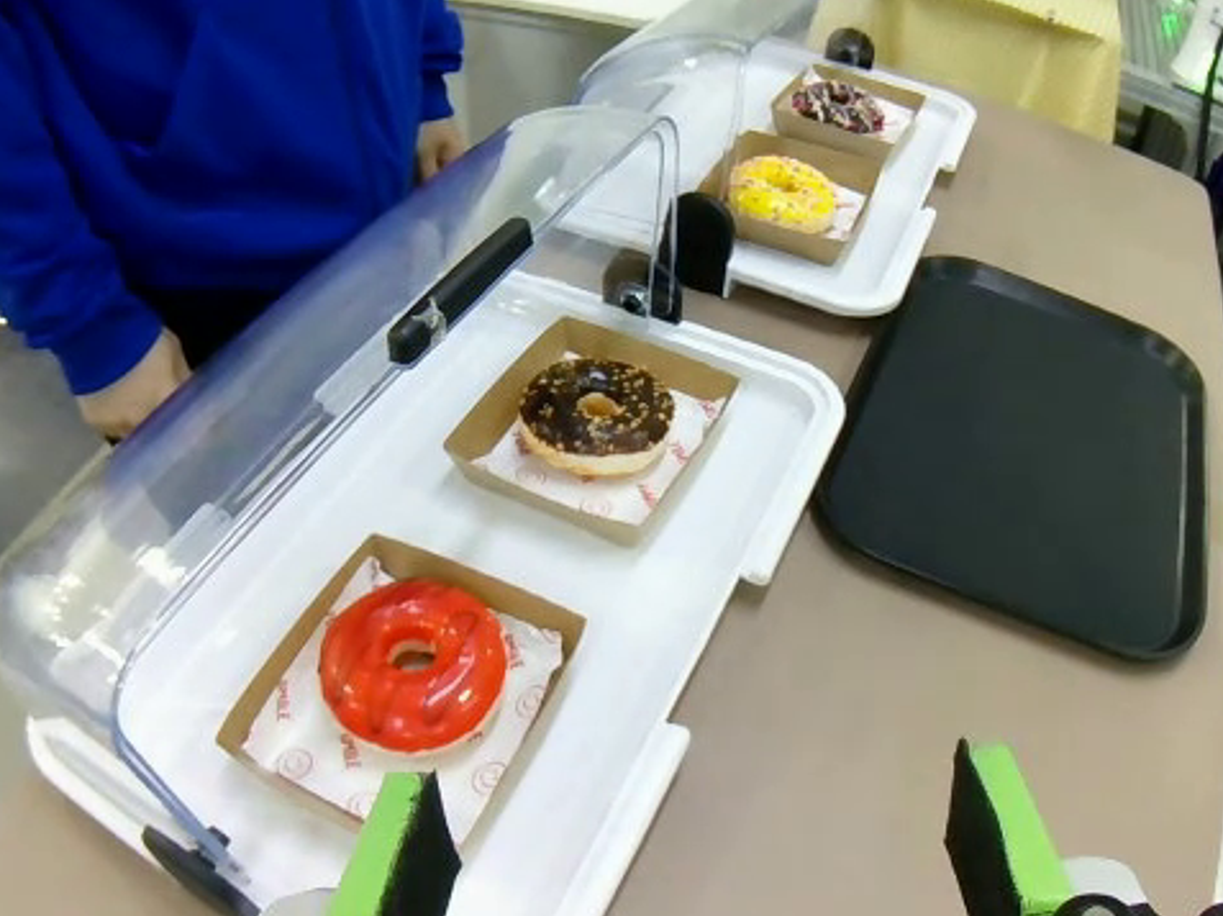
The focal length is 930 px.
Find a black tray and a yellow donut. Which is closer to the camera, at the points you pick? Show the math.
Black tray: pixel (1019, 458), depth ≈ 59.4 cm
Yellow donut: pixel (785, 191), depth ≈ 74.7 cm
Depths: 59.4 < 74.7
Closer to the camera: black tray
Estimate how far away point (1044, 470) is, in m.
0.588
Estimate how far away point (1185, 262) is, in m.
0.780
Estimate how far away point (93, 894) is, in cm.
38.1
